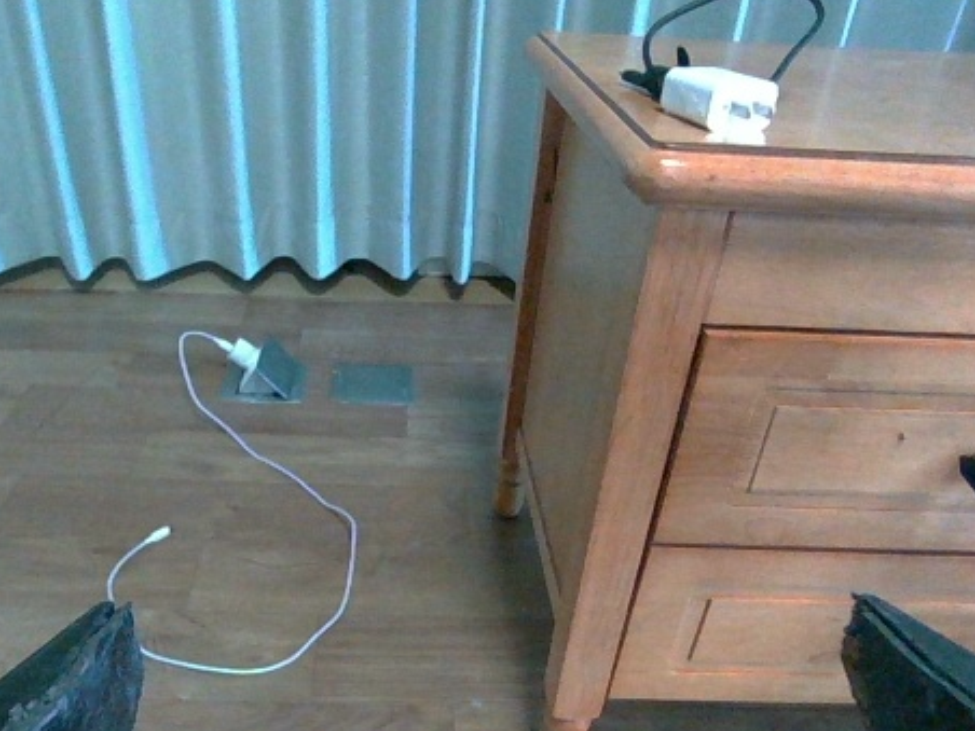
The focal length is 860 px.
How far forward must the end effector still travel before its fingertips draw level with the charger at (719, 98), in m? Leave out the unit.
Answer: 0.375
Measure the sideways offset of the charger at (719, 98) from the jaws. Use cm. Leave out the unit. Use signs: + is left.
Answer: -15.1
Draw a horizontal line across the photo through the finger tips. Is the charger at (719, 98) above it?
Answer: yes
